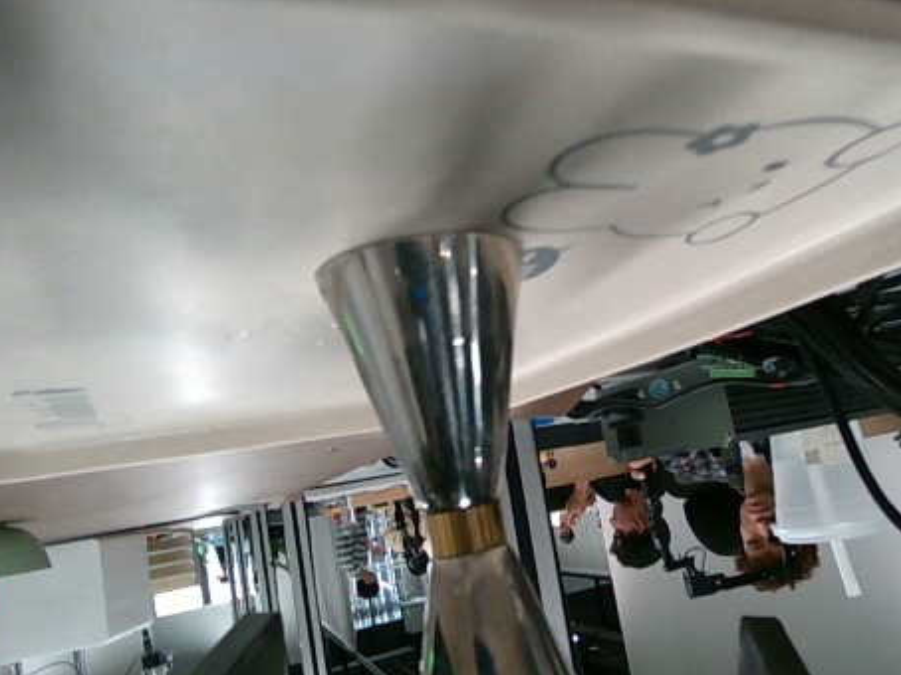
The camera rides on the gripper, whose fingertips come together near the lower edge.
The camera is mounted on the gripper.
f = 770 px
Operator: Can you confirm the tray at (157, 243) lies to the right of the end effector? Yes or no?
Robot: No.
